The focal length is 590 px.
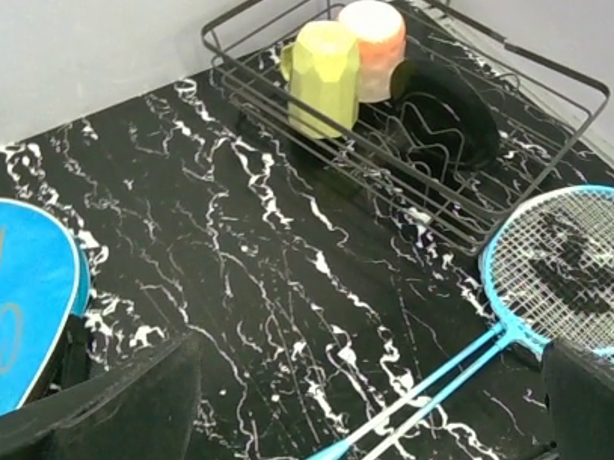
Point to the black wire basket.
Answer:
[557, 94]

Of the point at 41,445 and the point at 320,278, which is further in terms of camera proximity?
the point at 320,278

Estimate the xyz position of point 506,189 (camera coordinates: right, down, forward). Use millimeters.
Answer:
(238, -49, 685)

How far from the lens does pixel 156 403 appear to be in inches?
4.75

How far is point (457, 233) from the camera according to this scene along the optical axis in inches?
24.88

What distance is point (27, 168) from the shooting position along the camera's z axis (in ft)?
2.358

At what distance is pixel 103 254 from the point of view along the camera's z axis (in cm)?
64.4

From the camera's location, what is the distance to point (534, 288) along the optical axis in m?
0.593

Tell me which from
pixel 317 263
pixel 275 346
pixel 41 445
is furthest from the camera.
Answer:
pixel 317 263

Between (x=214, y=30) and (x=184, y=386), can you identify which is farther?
(x=214, y=30)

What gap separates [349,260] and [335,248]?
21mm

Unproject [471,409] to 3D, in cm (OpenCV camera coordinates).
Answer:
(15.3, 16.8, 52.7)

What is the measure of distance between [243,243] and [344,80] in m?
0.209

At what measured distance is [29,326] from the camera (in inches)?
22.39

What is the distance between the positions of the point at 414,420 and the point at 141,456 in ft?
1.463

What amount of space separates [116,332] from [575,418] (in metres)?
0.532

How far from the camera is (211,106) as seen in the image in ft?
2.549

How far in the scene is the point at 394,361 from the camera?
56.0 cm
